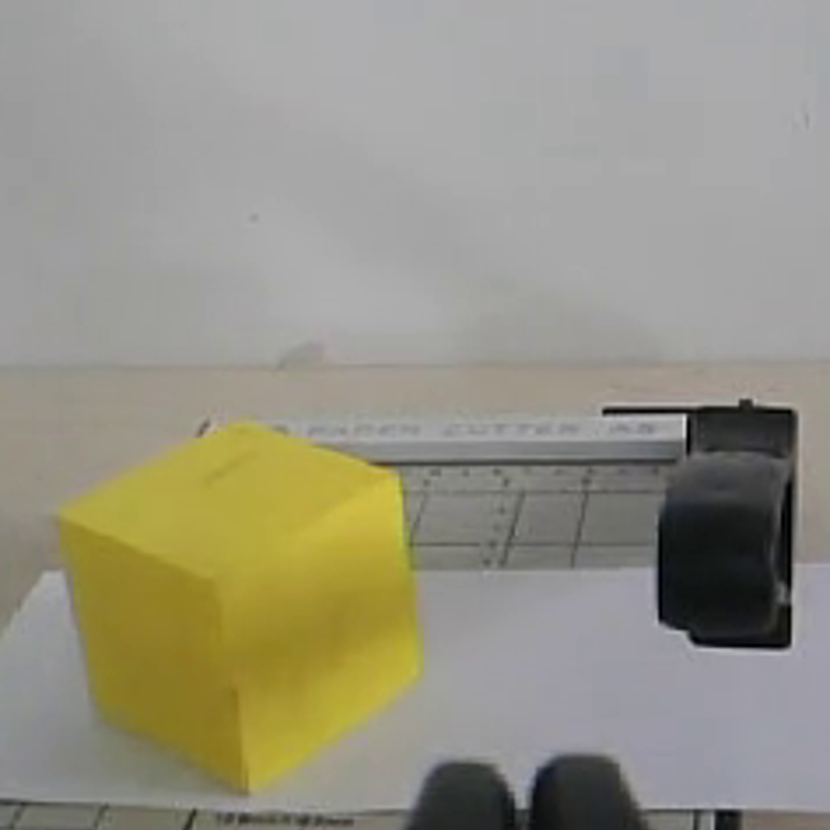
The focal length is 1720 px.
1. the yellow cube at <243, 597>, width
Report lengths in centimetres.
8.2
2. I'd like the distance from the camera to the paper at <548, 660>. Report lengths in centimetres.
45.4
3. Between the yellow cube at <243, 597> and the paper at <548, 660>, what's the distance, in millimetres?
96
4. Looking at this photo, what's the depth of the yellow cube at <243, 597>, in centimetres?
39.3
